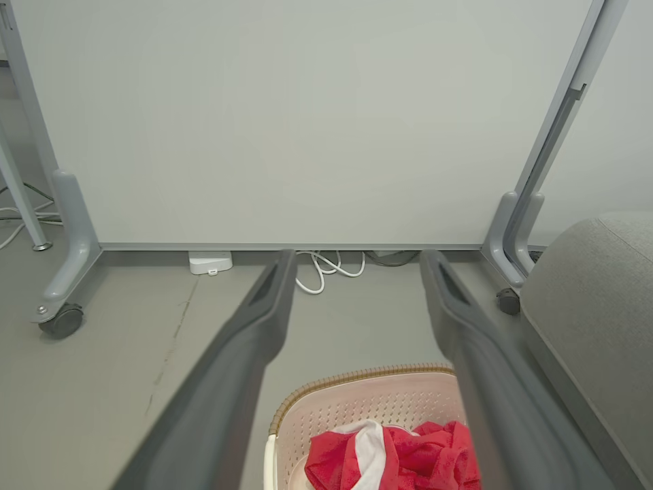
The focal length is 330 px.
### The surface at x=622, y=128 — depth in cm? A rough figure will do. Number only.
67

### The surface at x=296, y=202 closer than 120cm to the lens?
yes

### Of the surface at x=349, y=123 and the surface at x=403, y=220, which is a longer way from the camera?
surface at x=403, y=220

